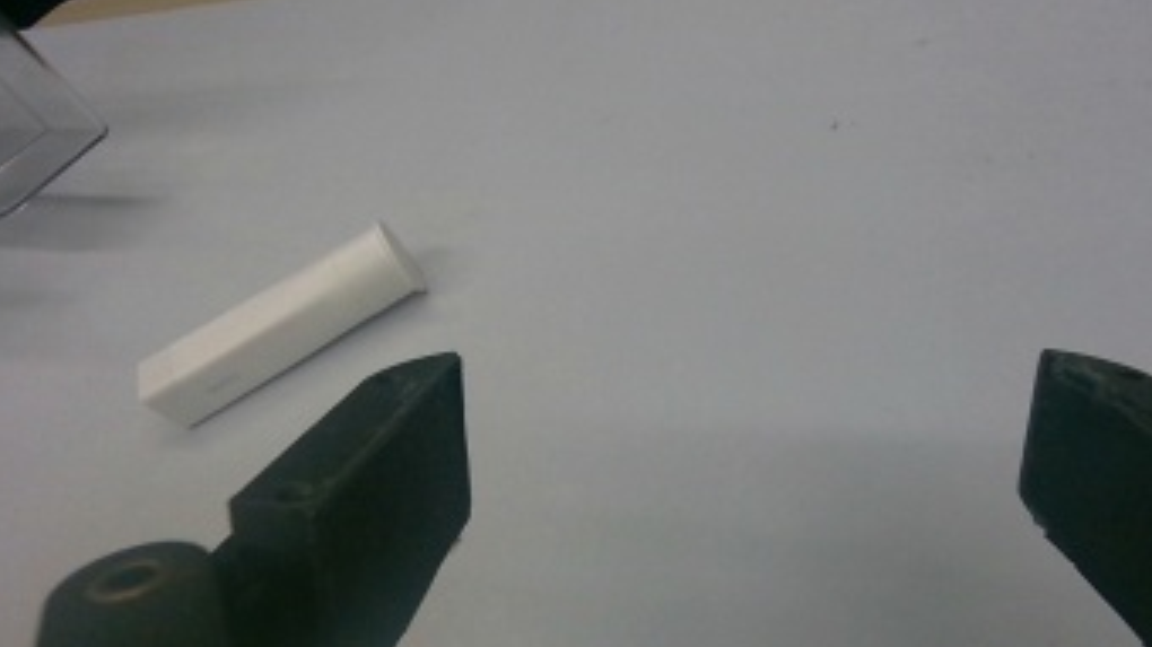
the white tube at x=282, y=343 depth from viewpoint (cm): 23.0
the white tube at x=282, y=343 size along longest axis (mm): 90
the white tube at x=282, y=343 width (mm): 24
